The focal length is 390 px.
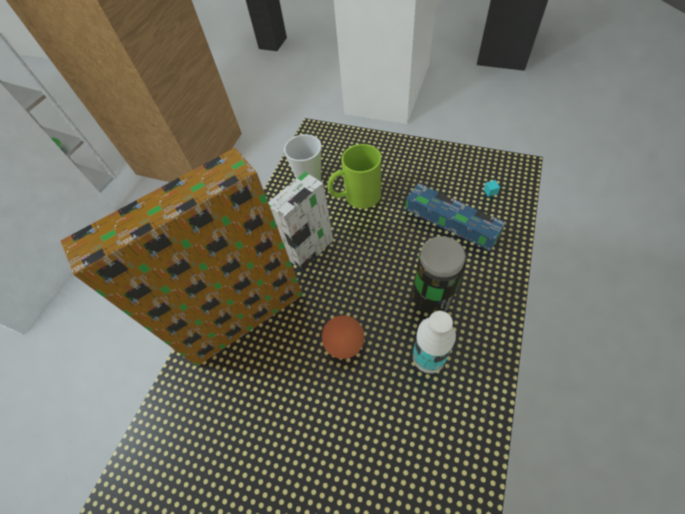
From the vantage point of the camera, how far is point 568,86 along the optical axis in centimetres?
220.8

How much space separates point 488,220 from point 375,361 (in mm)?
331

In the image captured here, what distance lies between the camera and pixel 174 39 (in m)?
1.590

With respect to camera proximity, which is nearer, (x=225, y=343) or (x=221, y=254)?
(x=221, y=254)

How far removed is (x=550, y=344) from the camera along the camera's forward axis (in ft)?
4.788

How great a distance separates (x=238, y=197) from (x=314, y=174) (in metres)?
0.386

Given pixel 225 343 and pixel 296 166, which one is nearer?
pixel 225 343

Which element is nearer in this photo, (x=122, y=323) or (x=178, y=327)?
(x=178, y=327)

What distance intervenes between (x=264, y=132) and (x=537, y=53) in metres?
1.719

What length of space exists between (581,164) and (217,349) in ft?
6.371

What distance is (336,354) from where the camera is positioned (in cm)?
61.3

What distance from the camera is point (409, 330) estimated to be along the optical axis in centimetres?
66.9

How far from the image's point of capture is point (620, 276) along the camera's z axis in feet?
5.187

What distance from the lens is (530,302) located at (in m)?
1.553

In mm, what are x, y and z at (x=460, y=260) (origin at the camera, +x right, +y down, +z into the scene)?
(169, 6, 566)

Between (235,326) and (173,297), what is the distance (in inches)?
6.35

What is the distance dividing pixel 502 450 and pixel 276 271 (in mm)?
420

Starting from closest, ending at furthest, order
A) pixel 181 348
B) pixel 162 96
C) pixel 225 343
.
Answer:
pixel 181 348
pixel 225 343
pixel 162 96

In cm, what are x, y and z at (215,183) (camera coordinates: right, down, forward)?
(-14.4, -8.3, 44.7)

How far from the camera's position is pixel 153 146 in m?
1.836

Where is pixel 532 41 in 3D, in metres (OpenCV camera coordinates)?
(1.044, -1.185, 2.167)

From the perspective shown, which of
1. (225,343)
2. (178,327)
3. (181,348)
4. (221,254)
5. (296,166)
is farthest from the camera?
(296,166)

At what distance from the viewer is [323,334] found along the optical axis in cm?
62.5
